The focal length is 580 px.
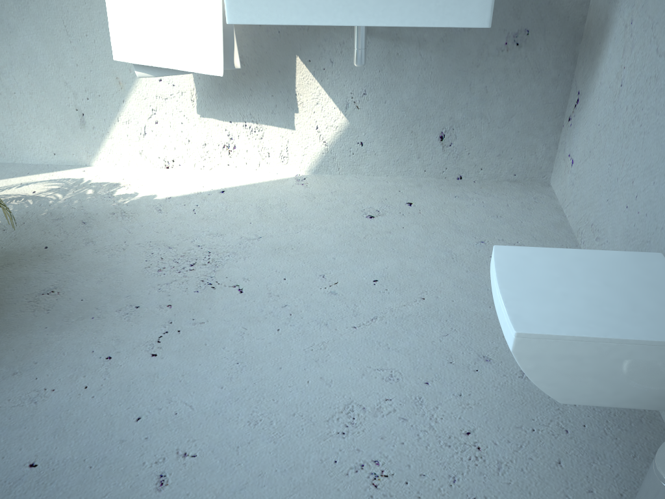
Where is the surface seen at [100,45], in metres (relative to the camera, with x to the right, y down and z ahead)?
(-0.90, -0.79, 2.24)

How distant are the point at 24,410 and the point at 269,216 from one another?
1056mm

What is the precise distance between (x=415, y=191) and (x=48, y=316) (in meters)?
1.39

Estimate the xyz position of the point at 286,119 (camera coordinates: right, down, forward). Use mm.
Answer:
(-186, -525, 2334)

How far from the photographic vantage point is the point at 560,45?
208 cm

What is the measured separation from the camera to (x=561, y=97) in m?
2.18

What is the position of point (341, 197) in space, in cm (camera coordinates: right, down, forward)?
(3, -20, 228)

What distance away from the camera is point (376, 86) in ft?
7.30

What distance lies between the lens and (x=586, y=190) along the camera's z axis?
1.94m

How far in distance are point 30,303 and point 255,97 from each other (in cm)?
113

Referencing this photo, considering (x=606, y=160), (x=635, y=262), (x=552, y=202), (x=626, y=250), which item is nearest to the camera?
(x=635, y=262)

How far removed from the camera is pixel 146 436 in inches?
51.9

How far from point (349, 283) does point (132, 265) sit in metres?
0.72

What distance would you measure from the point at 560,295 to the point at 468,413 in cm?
42

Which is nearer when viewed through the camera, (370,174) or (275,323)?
(275,323)

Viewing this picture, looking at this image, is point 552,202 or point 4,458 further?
point 552,202

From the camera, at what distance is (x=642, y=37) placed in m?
1.56

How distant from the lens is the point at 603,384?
107 centimetres

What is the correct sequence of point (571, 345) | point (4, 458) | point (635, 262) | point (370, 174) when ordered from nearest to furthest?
point (571, 345)
point (635, 262)
point (4, 458)
point (370, 174)

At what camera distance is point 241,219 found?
2.14 meters

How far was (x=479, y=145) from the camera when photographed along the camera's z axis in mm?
2313

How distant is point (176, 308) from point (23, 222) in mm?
853
